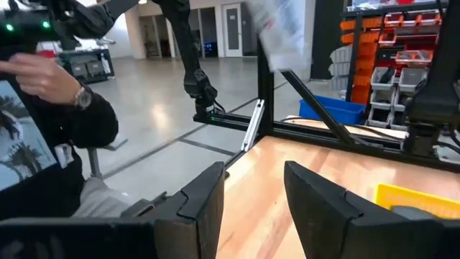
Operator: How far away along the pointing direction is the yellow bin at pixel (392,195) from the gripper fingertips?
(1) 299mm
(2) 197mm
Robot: 2
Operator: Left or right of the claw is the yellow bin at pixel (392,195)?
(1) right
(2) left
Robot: 1
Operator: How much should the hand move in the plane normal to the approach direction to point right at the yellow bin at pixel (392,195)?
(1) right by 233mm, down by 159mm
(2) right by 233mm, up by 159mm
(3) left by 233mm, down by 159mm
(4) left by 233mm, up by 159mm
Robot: 1
